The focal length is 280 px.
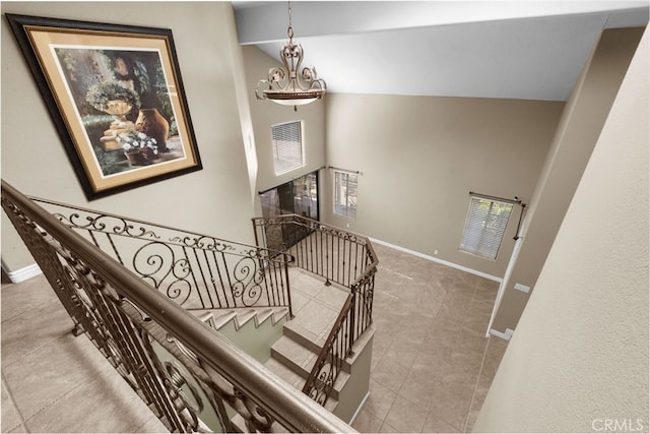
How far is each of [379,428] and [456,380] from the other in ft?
4.82

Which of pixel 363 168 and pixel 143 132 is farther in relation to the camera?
pixel 363 168

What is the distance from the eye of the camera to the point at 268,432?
24.3 inches

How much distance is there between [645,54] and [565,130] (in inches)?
111

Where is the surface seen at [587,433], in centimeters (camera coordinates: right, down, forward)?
(62, 51, 66)

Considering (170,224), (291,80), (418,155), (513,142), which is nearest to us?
(291,80)

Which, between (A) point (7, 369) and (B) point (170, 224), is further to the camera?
(B) point (170, 224)

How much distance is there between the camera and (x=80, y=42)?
2373 millimetres

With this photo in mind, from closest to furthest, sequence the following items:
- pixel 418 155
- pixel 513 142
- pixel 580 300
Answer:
pixel 580 300, pixel 513 142, pixel 418 155

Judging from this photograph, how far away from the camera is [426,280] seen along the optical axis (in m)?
6.41

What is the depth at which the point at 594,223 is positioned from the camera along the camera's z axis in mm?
979

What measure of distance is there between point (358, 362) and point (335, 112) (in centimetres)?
603

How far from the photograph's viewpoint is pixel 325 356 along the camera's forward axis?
7.70 feet

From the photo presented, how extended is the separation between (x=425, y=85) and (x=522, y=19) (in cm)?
309

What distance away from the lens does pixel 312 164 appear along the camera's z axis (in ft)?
25.0

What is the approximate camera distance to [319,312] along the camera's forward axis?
3.76 metres

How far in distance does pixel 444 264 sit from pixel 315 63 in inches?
220

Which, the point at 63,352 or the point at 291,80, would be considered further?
the point at 291,80

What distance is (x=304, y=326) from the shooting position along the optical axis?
11.6ft

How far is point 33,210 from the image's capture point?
107 centimetres

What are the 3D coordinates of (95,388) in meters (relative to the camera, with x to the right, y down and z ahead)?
(-1.15, 0.86, 1.38)

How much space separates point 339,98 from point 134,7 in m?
5.01

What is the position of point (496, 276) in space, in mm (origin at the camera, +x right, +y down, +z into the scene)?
(3942, 1380, 6352)
